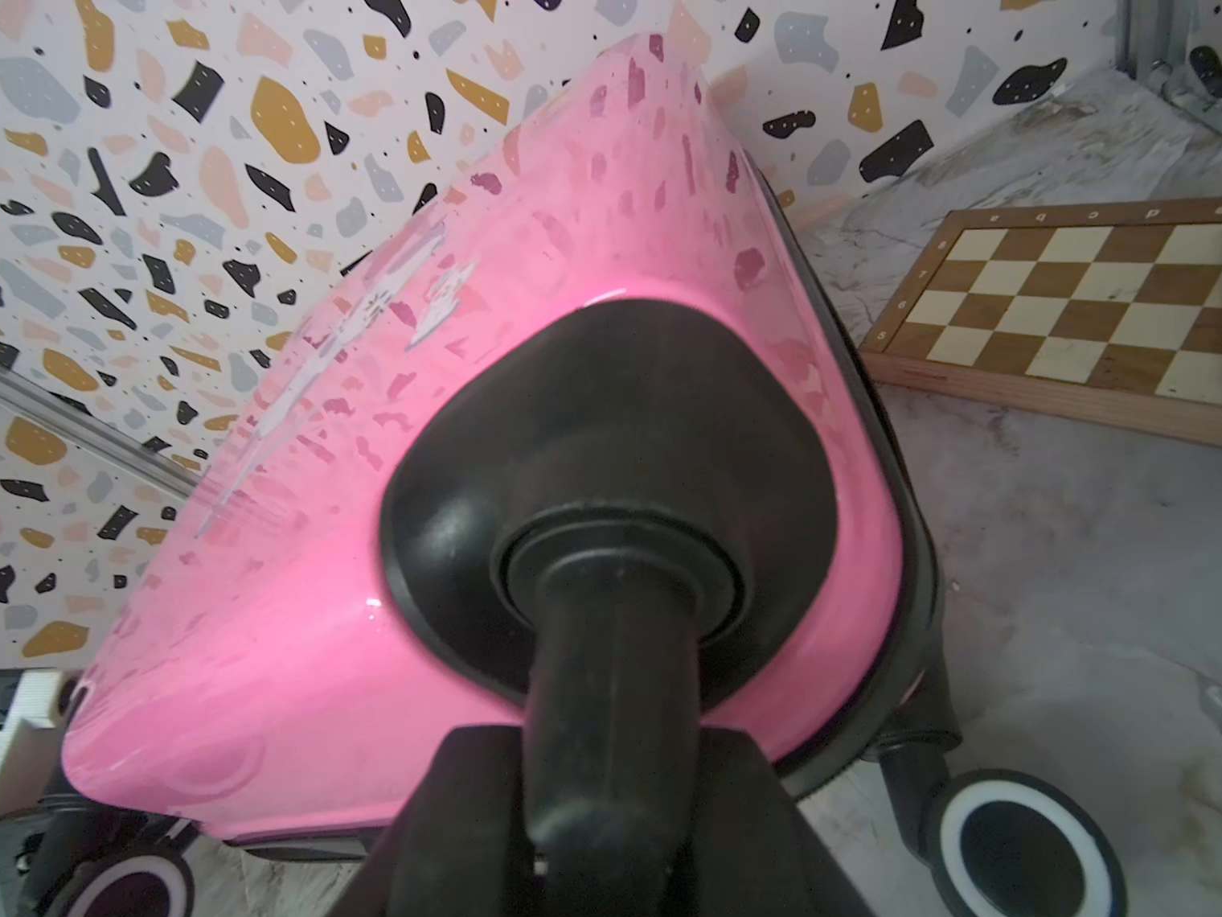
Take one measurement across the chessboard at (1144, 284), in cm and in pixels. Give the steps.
Actual size: about 12.1 cm
Endpoints: (1118, 425), (1160, 201)
Apparent size = sqrt((1160 - 1118)^2 + (425 - 201)^2) = 228 px
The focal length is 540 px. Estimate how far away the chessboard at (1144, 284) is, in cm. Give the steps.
Distance = focal length * actual size / apparent size = 540 * 12.1 / 228 = 28.7 cm
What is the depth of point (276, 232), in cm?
56.6
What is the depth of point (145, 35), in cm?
44.7
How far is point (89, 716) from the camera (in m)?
0.211
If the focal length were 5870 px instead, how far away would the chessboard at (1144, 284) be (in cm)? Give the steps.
Distance = focal length * actual size / apparent size = 5870 * 12.1 / 228 = 311.5 cm
